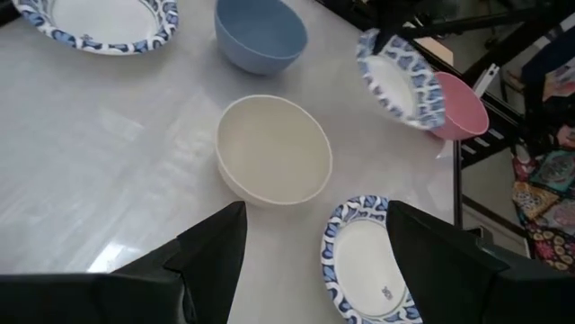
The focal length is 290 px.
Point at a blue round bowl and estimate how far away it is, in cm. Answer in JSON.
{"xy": [260, 28], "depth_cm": 52.9}
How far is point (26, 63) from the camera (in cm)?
36.3
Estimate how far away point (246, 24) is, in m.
0.520
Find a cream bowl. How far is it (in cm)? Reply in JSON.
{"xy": [272, 143], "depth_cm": 44.4}
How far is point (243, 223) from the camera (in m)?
0.098
